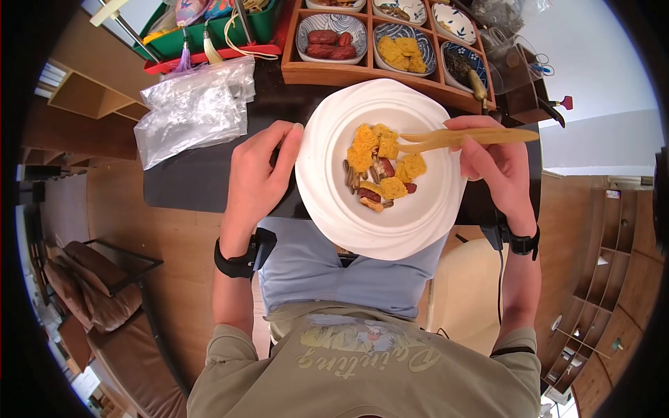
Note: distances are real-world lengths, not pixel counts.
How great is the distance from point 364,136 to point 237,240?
0.201 meters

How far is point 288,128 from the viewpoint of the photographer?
211 millimetres

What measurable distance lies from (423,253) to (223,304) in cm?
40.9

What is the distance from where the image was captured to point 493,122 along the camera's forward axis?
167mm

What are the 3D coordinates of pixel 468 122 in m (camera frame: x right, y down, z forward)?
(0.125, -0.081, 0.180)

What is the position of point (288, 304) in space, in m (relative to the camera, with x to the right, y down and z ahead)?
(-0.124, 0.225, 0.426)

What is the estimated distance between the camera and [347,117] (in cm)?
23.3

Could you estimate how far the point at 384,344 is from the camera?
26.3cm

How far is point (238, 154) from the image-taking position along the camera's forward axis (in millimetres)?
200

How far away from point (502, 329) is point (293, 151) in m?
0.441

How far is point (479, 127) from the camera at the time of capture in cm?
17.4

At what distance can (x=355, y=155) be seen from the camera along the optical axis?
26.0 cm

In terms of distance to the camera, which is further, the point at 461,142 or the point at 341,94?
the point at 341,94

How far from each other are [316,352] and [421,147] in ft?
1.000

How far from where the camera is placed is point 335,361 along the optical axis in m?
0.238

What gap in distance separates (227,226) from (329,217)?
0.124 metres

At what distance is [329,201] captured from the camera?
0.236 m

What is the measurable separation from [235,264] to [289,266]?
0.218m

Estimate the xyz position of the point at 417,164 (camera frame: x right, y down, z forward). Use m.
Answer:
(0.098, -0.051, 0.272)
